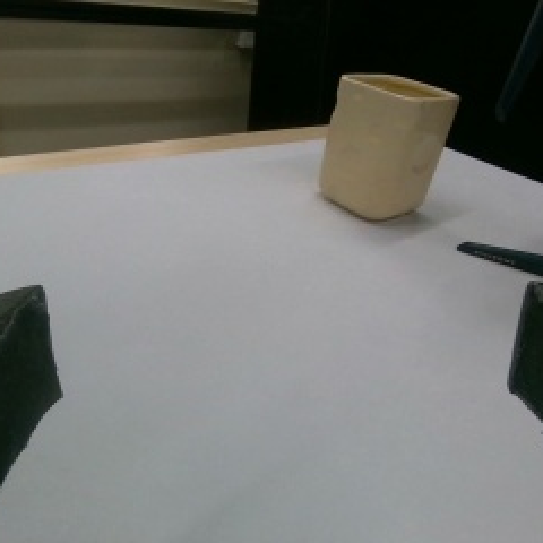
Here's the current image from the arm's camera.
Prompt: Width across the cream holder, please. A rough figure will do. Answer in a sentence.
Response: The physical width of the cream holder comes out to 98 millimetres.

